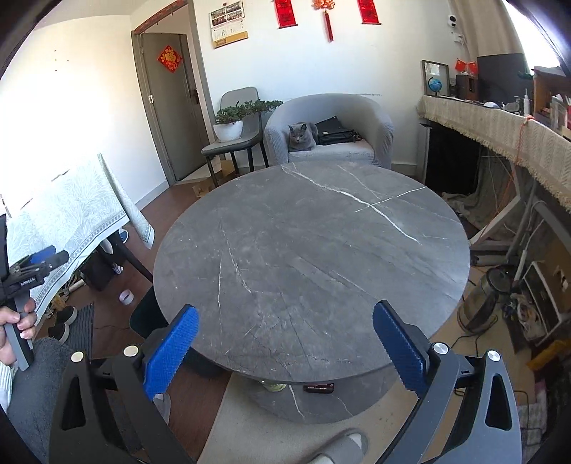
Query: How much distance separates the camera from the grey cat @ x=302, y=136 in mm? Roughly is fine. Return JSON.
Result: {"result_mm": 1059}
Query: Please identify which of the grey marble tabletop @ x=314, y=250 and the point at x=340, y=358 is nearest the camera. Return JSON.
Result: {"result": "point at x=340, y=358"}
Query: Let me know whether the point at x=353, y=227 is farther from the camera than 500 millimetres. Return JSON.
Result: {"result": false}
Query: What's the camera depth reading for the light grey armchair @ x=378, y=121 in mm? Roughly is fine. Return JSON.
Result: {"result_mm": 937}
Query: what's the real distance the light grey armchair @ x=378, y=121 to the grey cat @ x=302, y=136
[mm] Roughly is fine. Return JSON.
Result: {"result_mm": 416}
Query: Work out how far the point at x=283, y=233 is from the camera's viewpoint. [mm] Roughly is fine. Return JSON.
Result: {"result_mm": 294}
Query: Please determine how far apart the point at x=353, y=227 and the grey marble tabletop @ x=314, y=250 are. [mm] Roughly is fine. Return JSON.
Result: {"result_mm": 66}
